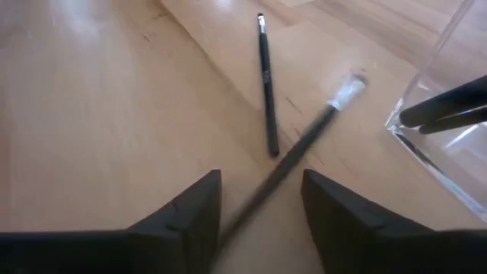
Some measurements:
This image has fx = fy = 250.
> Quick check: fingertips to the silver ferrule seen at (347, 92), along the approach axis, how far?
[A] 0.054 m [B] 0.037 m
[A] 0.054 m
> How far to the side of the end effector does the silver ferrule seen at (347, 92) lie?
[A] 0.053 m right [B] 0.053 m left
[A] 0.053 m right
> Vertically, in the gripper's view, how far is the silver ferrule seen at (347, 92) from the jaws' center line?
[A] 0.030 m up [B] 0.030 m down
[A] 0.030 m up
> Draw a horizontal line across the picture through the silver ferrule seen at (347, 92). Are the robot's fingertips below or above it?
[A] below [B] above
[A] below
